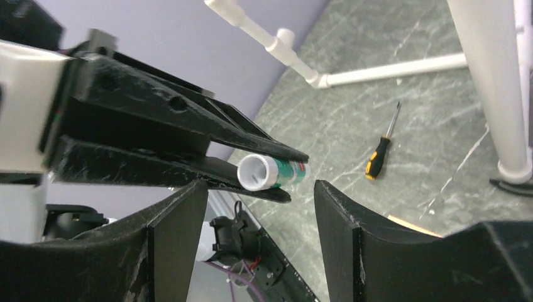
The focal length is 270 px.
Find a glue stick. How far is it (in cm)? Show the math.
Pixel: (265, 172)
Endpoints: (273, 158), (273, 187)
Apparent span = 187 − 158 = 29 px
Physical span ≈ 1.6 cm
Depth = focal length × physical span ÷ apparent span = 270 × 1.6 ÷ 29 = 14.9 cm
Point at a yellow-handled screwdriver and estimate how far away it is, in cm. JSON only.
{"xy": [374, 165], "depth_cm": 50.1}
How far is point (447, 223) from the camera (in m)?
0.420
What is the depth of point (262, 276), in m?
0.604
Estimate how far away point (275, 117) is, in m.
0.748
